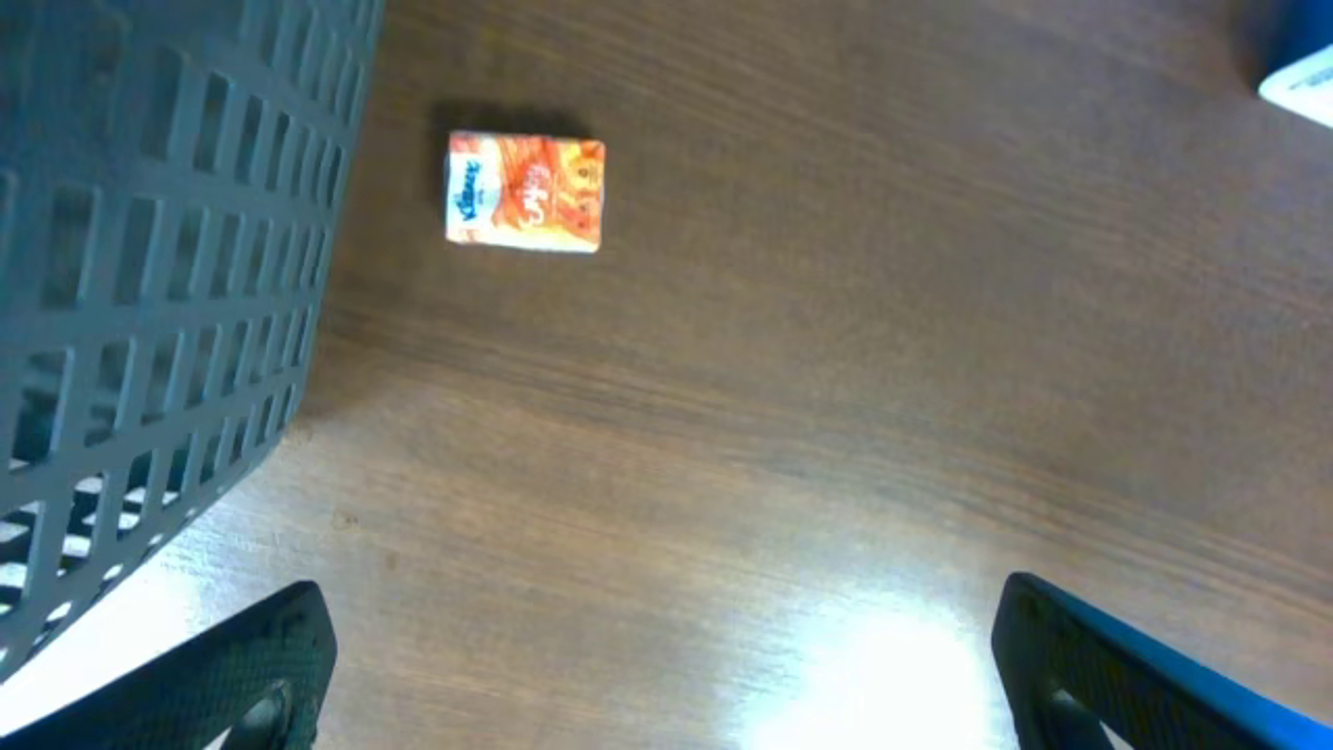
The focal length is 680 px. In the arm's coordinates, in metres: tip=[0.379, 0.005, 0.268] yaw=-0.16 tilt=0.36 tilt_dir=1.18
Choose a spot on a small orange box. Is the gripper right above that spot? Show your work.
Small orange box: at (525, 194)
Where the gripper would land: (621, 385)
Offset right in the picture ≈ -0.047 m
Offset up in the picture ≈ 0.096 m
Picture right, in the arm's axes = (cos(yaw), sin(yaw)) = (cos(-0.16), sin(-0.16)) = (0.987, -0.159)
Picture up, in the arm's axes = (-sin(yaw), cos(yaw)) = (0.159, 0.987)
Move = offset right × picture right + offset up × picture up = -0.047 × (0.987, -0.159) + 0.096 × (0.159, 0.987) = (-0.031, 0.102) m
New position = tip + move = (0.379, 0.005) + (-0.031, 0.102) = (0.348, 0.107) m
Length of the move = √((-0.031)² + 0.102²) = 0.107 m
Lined up (within 0.02 m)? 0.107 ≥ 0.02, so no
